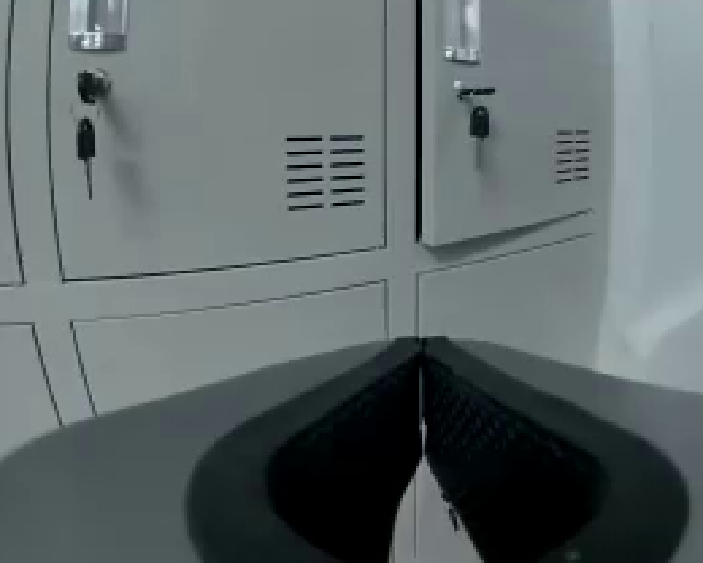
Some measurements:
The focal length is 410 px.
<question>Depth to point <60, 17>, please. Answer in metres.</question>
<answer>0.222</answer>
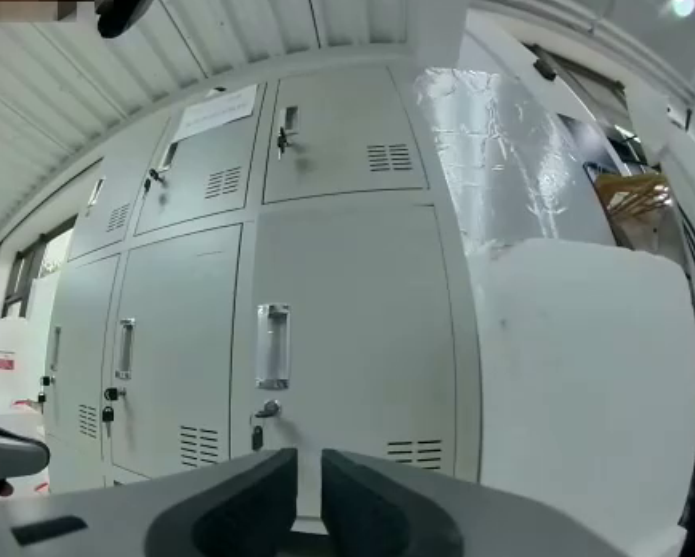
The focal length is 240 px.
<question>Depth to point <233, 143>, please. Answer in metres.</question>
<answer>0.452</answer>
